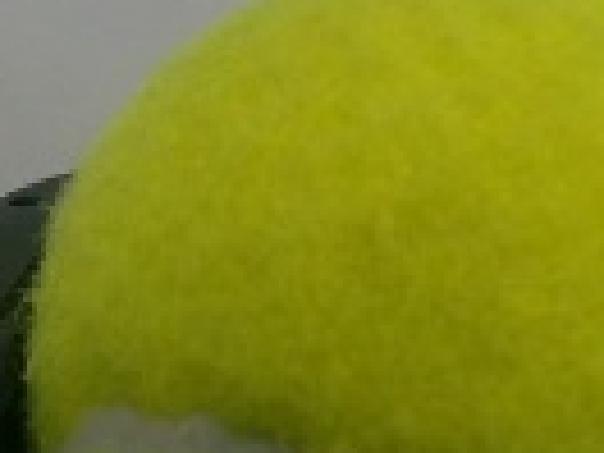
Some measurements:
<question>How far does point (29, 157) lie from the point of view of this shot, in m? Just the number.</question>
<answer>0.159</answer>
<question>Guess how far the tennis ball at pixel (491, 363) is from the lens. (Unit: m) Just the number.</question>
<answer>0.050</answer>
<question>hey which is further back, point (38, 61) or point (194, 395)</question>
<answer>point (38, 61)</answer>
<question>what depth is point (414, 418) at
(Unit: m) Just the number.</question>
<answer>0.050</answer>
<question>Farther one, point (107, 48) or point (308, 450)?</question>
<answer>point (107, 48)</answer>
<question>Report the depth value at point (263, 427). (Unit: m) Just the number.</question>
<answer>0.053</answer>
